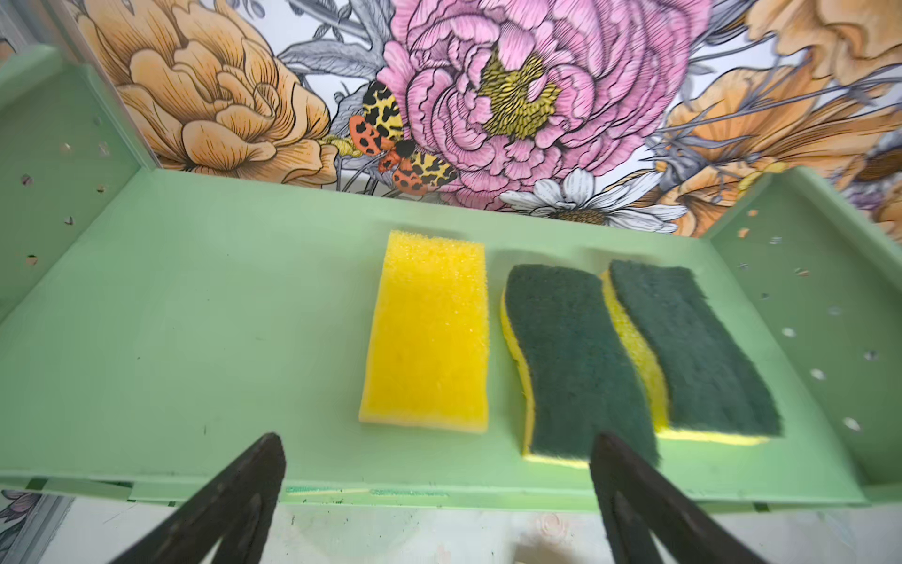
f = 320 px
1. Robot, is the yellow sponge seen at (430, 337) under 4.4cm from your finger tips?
no
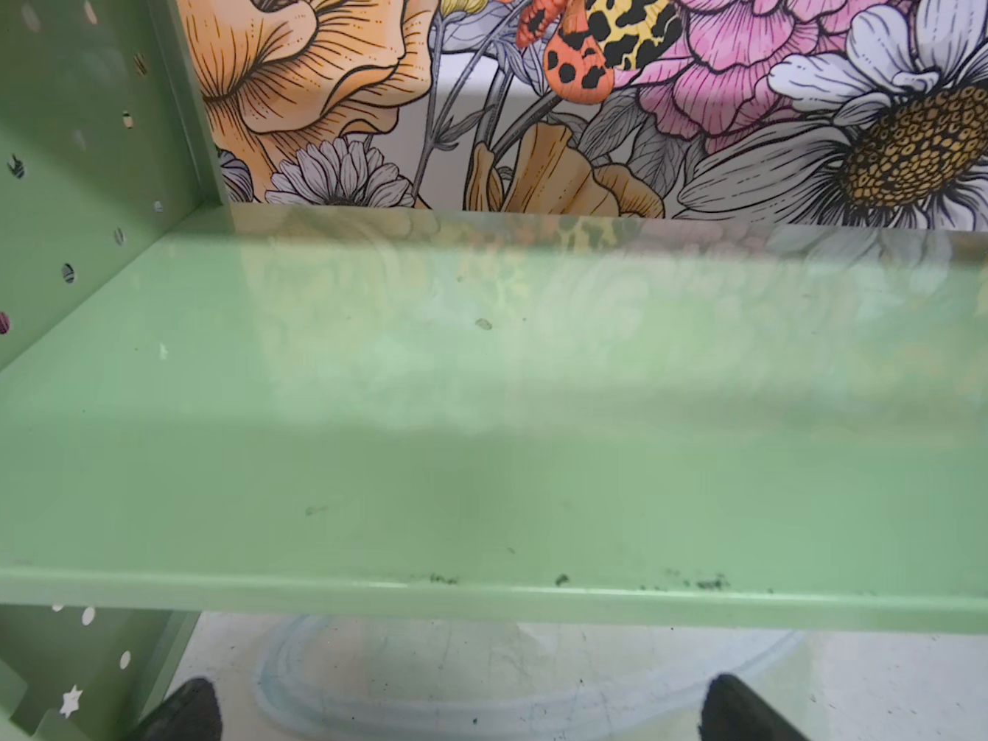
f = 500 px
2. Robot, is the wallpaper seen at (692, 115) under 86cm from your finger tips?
yes
